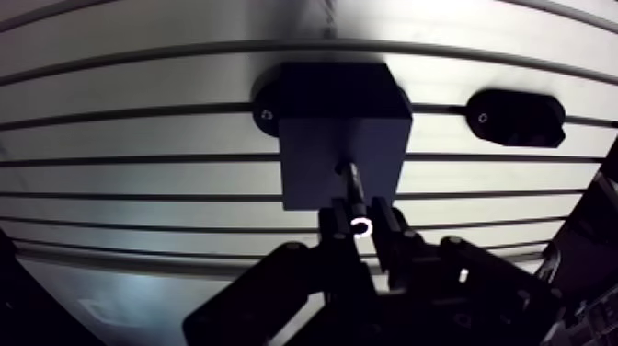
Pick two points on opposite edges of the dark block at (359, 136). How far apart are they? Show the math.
Physical size ≈ 7.7 cm
Edge pixels: (274, 136), (409, 136)
Size in pixels = 409 - 274 = 135 px
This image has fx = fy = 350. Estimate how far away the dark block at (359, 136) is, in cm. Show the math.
Depth = focal length * physical size / size in pixels = 350 * 7.7 / 135 = 20.0 cm
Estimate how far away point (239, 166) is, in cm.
30.3
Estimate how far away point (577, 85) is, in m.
0.233
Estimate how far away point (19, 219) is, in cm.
37.5
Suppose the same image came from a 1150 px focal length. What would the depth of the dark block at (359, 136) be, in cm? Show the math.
Depth = focal length * physical size / size in pixels = 1150 * 7.7 / 135 = 65.6 cm
